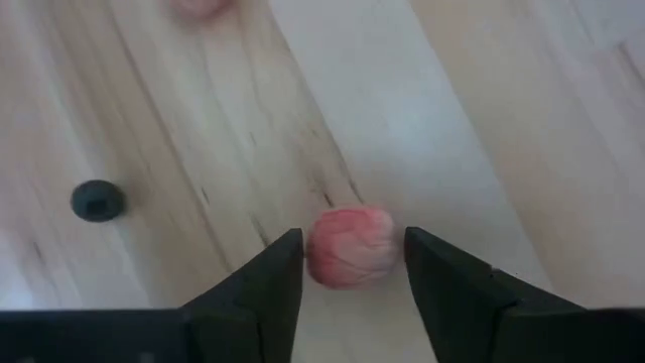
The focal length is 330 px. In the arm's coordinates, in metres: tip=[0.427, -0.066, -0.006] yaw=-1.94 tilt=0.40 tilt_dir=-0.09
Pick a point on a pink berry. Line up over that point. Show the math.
Pink berry: pixel (350, 247)
Where the gripper would land: (355, 239)
Error right in the picture ≈ -0.001 m
Error up in the picture ≈ 0.001 m
Picture right, in the arm's axes = (cos(yaw), sin(yaw)) = (cos(-1.94), sin(-1.94)) = (-0.361, -0.933)
Picture up, in the arm's axes = (-sin(yaw), cos(yaw)) = (0.933, -0.361)
Move = error right × picture right + error up × picture up = -0.001 × (-0.361, -0.933) + 0.001 × (0.933, -0.361) = (0.001, 0.001) m
Goal = tip + move = (0.427, -0.066) + (0.001, 0.001) = (0.428, -0.065) m
Length of the move = √(0.001² + 0.001²) = 0.001 m
Lined up before moving (within 0.02 m)? 0.001 < 0.02, so yes
